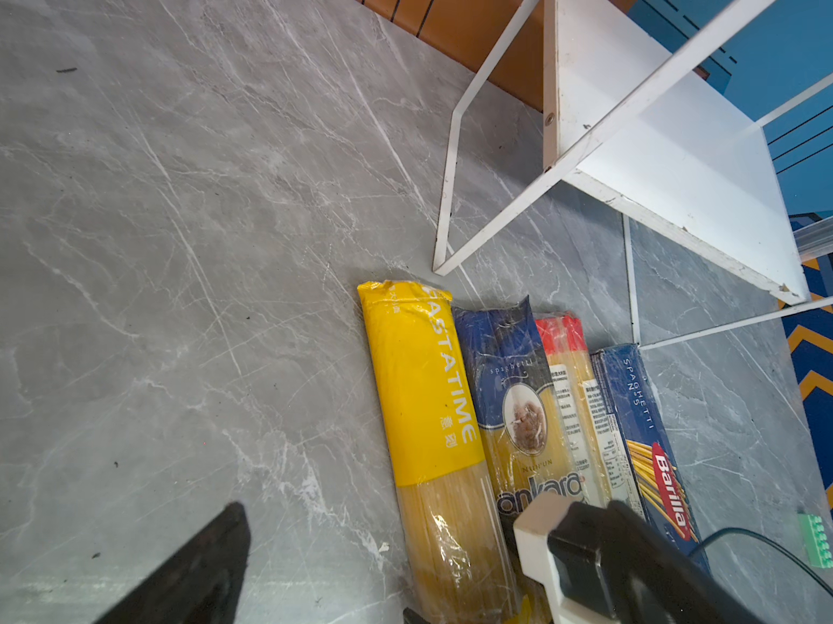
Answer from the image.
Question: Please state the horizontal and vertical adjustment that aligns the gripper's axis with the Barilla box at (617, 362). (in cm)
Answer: Right by 20.5 centimeters and down by 12.3 centimeters

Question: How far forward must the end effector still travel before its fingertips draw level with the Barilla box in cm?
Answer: 25.6 centimeters

